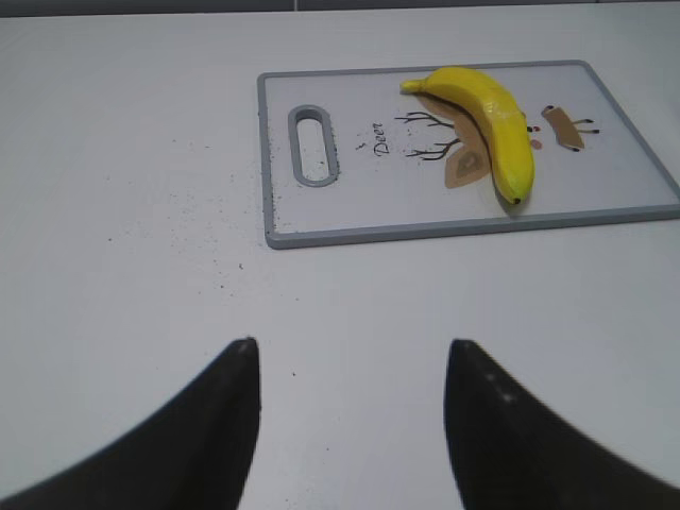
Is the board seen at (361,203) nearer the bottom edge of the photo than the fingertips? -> No.
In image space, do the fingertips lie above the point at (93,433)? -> Yes.
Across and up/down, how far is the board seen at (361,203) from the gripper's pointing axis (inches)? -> The gripper should go 0.5 inches right and 2.1 inches down.
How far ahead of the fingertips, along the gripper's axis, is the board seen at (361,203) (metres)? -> Approx. 0.325 metres.
